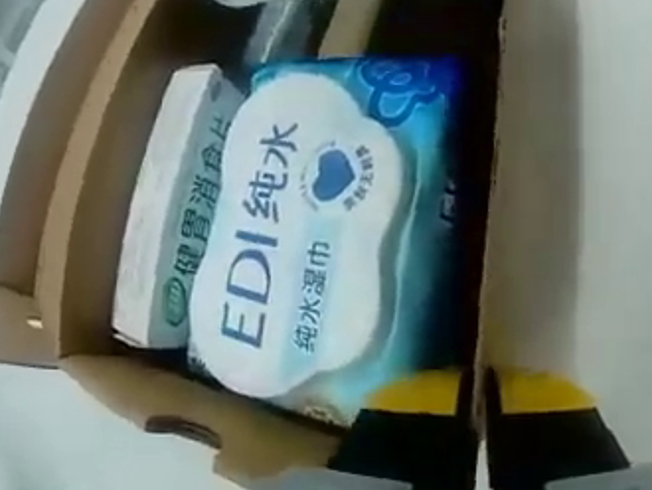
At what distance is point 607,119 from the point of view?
0.147 metres

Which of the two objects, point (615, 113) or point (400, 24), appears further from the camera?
point (400, 24)

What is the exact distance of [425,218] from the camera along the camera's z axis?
4.91 inches

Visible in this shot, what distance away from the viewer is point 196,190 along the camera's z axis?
0.548ft

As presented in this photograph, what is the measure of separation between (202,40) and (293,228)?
122mm

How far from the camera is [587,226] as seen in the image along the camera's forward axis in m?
0.145

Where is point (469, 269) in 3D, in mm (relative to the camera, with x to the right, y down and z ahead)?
(49, 9, 137)

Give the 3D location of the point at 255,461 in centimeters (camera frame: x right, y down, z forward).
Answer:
(-2.4, 5.8, 10.4)

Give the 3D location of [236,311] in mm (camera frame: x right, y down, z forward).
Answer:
(-31, 22, 137)

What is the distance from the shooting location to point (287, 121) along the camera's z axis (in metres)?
0.140

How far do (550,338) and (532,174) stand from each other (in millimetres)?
70

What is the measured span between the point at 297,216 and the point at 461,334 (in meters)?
0.066

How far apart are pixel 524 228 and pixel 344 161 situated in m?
0.084

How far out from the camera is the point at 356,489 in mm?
61

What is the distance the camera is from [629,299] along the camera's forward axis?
0.435 ft

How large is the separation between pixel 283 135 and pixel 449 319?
82mm

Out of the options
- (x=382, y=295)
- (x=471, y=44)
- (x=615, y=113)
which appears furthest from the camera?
(x=471, y=44)

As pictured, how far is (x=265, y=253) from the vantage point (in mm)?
135

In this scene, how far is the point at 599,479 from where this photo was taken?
0.163ft

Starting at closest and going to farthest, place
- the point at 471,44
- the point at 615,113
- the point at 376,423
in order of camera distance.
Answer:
1. the point at 376,423
2. the point at 615,113
3. the point at 471,44

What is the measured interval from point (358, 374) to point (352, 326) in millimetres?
15

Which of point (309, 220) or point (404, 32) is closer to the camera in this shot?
point (309, 220)

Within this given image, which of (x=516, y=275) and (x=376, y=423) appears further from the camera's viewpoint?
(x=516, y=275)
